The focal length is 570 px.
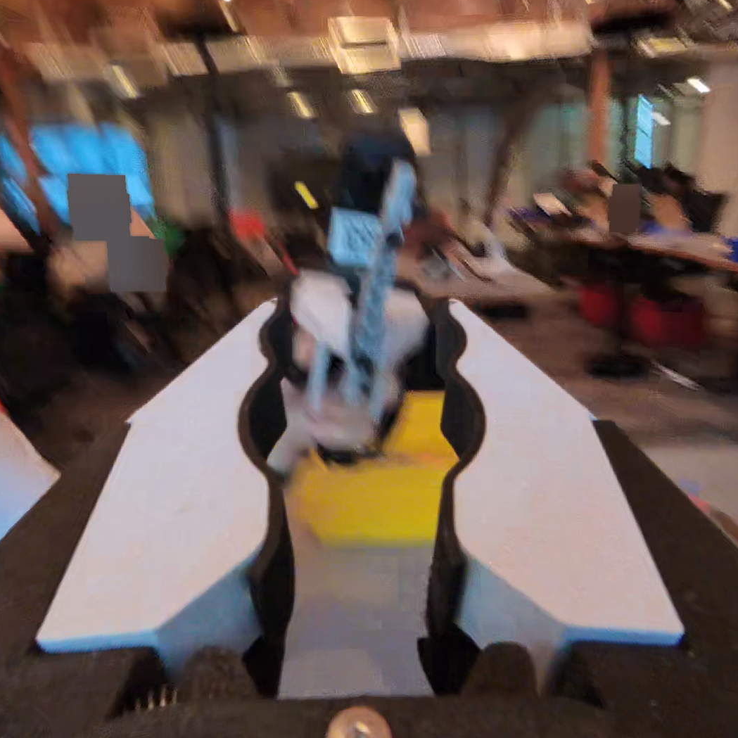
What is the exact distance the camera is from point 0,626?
2.54 inches

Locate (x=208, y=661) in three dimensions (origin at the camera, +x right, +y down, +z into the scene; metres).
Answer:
(-0.017, 0.031, 0.061)

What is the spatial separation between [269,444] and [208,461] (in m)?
0.023

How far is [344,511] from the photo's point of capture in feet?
2.071

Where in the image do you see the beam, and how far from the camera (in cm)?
[376, 310], 20.9 cm

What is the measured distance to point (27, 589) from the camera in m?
0.068

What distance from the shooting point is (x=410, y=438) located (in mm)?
807

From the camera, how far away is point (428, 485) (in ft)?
2.001

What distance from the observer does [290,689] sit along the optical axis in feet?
1.525

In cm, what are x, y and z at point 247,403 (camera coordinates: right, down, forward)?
(-2.1, 0.6, 9.8)

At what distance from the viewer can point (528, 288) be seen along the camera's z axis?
1828 millimetres

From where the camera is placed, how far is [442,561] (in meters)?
0.076
